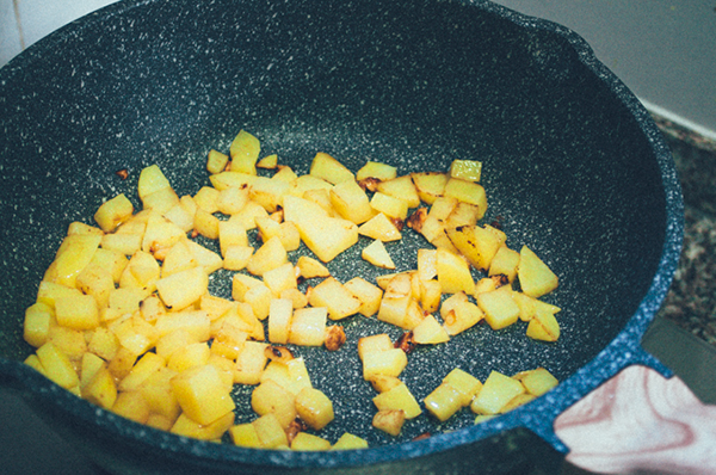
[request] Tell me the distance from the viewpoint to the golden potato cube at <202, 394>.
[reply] 295 mm
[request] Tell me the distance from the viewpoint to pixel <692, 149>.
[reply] 389 mm
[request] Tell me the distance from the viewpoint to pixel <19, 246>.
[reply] 334 mm
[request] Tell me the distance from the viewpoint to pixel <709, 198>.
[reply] 398 mm
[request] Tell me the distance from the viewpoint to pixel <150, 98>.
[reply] 376 mm
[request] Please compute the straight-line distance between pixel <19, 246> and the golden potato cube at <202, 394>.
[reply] 109 mm
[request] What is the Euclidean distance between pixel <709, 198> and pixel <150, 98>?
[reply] 282 mm
